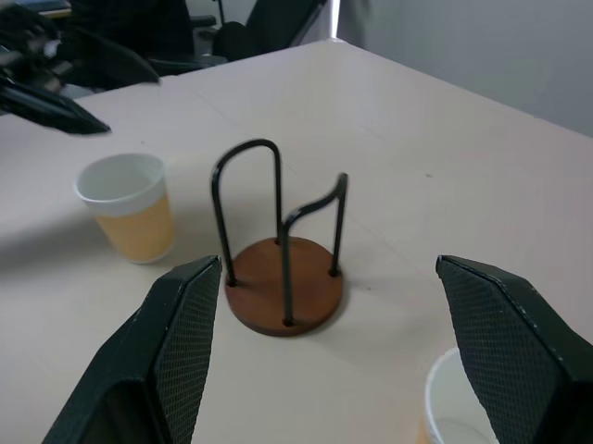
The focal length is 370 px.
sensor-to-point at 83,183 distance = 31 cm.
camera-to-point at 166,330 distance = 6 cm.
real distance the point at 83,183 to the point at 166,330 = 29 cm.
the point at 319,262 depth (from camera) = 33 cm.
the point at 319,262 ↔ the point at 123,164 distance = 20 cm.
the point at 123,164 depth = 33 cm.
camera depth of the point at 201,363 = 8 cm.
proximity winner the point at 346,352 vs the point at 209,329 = The point at 209,329.
